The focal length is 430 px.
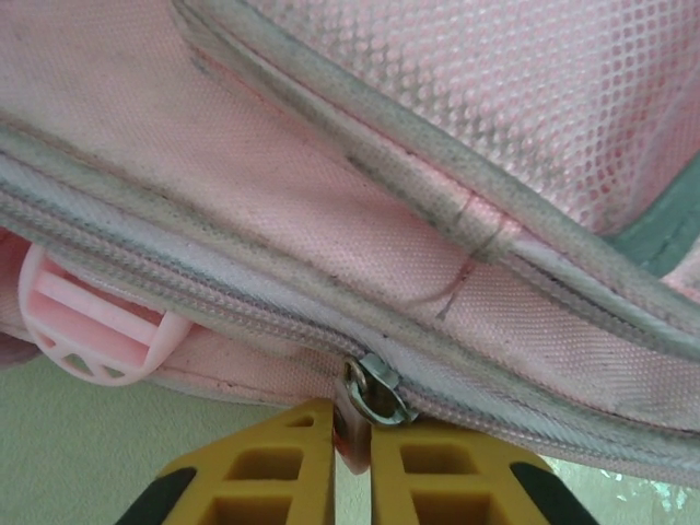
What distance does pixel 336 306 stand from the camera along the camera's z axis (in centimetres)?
7.0

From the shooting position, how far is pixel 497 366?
71 millimetres

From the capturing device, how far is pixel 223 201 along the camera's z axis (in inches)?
2.61

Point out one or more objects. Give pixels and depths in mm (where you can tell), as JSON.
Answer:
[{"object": "pink plastic buckle", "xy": [89, 334]}, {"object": "metal zipper slider", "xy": [377, 389], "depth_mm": 73}]

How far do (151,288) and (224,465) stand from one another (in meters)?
0.031

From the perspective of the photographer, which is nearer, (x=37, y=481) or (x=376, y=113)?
(x=376, y=113)

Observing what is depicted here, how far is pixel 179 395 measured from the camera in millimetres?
120

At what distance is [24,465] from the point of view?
0.383 feet

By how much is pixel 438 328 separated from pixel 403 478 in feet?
0.075

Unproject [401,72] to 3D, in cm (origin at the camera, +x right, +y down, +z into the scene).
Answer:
(0.7, -2.5, 5.6)

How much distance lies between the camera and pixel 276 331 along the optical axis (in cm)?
7.4

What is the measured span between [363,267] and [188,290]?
2.9cm

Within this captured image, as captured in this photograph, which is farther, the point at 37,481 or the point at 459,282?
the point at 37,481

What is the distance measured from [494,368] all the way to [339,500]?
7.6cm

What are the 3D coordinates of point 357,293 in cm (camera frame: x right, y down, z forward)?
(0.2, 0.5, 6.9)

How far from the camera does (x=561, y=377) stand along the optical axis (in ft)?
0.232

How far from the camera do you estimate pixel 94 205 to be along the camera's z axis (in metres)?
0.068
